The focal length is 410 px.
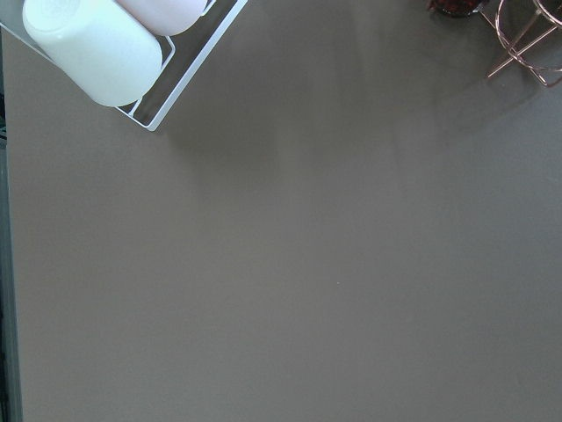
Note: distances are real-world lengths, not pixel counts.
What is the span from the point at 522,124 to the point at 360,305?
23.2 centimetres

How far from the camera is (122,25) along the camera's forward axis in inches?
11.95

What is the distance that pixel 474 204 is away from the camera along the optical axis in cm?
38.8

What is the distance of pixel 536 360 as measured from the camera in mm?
370

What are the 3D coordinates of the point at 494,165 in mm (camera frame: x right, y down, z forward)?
(204, -46, 390)

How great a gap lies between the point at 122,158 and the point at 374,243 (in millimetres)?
274

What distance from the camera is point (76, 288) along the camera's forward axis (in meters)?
0.422

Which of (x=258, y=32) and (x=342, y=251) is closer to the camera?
(x=342, y=251)

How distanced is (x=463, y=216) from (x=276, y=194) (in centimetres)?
18.1

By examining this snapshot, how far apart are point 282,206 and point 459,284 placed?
0.603ft

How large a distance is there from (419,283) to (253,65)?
27.4 centimetres

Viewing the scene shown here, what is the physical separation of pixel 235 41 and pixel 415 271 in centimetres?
29.6

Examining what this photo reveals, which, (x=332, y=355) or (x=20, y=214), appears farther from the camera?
(x=20, y=214)

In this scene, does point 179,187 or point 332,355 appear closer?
point 332,355

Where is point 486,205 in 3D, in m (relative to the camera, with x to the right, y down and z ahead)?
(0.195, -0.008, 0.387)

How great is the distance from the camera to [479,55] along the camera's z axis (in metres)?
0.400

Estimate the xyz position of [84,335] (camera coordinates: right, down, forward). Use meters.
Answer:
(-0.201, 0.125, 0.417)

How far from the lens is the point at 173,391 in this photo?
1.322ft

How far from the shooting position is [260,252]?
406mm

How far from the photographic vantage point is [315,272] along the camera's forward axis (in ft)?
1.308

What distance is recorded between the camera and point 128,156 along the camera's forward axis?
429 millimetres
